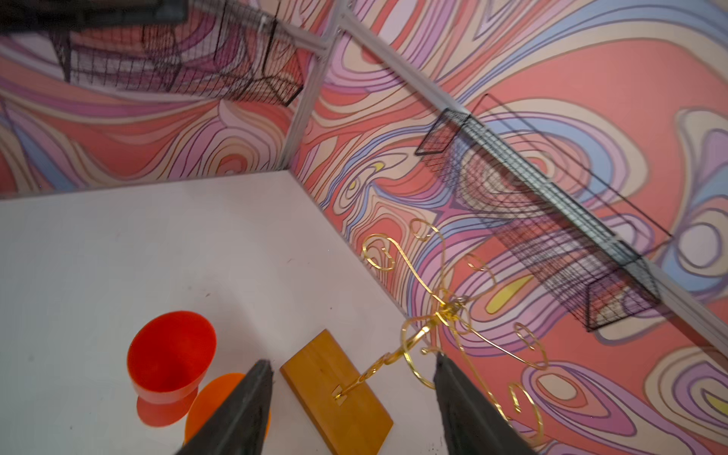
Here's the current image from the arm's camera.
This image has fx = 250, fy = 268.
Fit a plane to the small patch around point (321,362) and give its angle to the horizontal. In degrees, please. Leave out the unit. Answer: 1
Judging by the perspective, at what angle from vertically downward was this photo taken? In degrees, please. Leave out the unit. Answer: 56
